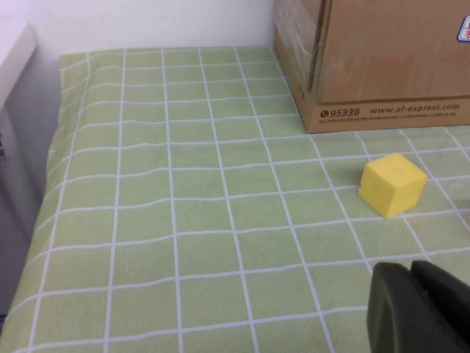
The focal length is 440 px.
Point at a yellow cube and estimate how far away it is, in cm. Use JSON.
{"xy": [393, 184], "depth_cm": 35.9}
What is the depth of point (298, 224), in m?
0.373
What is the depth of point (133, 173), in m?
0.417
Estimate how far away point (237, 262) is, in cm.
34.2
